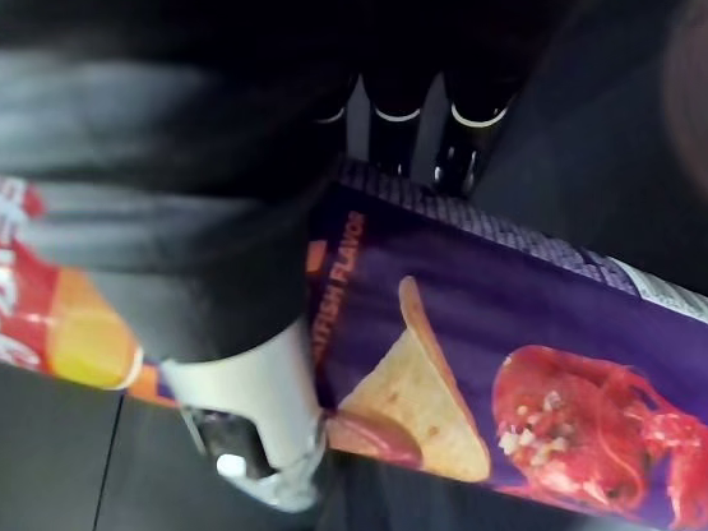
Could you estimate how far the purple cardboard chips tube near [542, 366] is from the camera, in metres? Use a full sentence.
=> The distance from the camera to the purple cardboard chips tube near [542, 366] is 0.094m.
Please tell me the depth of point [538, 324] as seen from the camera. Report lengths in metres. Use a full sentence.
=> Along the camera's viewing axis, point [538, 324] is 0.094m out.
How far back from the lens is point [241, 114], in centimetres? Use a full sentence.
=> The camera is separated from point [241, 114] by 4.7cm.
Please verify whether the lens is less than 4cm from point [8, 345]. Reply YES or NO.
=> NO
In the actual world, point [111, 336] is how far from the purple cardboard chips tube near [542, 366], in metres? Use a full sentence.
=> The purple cardboard chips tube near [542, 366] lies at a distance from point [111, 336] of about 0.097m.
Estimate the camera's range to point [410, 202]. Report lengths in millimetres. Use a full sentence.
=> Point [410, 202] lies at roughly 91mm from the camera.
